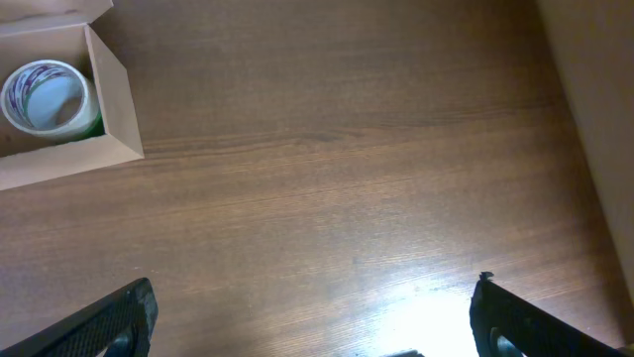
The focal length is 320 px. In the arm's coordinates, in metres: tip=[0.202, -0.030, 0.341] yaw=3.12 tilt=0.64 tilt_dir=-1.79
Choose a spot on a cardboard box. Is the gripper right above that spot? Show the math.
Cardboard box: pixel (47, 33)
Where the gripper would land: (278, 255)
Error right in the image: about -0.267 m
Error up in the image: about 0.243 m
Image right, in the arm's axes = (cos(yaw), sin(yaw)) = (cos(3.12), sin(3.12)) = (-1.000, 0.022)
Image up, in the arm's axes = (-sin(yaw), cos(yaw)) = (-0.022, -1.000)
Move = error right * image right + error up * image up = -0.267 * (-1.000, 0.022) + 0.243 * (-0.022, -1.000) = (0.262, -0.249) m
Goal = tip + move = (0.202, -0.030) + (0.262, -0.249) = (0.464, -0.279) m
Distance to move = sqrt(0.262^2 + (-0.249)^2) = 0.361 m
Lined up (within 0.02 m)? 0.361 >= 0.02, so no
